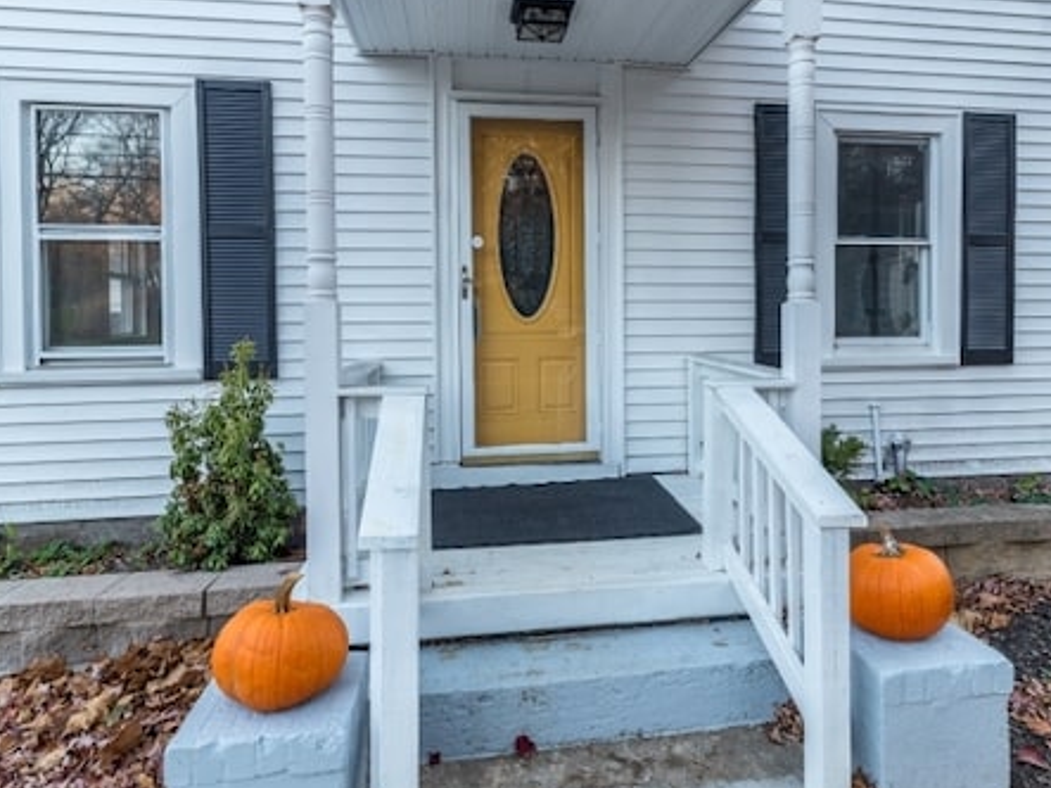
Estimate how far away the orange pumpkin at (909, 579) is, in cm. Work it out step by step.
Edges: (886, 529), (886, 640)
Actual size: about 30.8 cm
Size in the image = 640 - 529 = 111 px
Focal length: about 740 px
Distance = focal length * actual size / size in the image = 740 * 30.8 / 111 = 205.3 cm
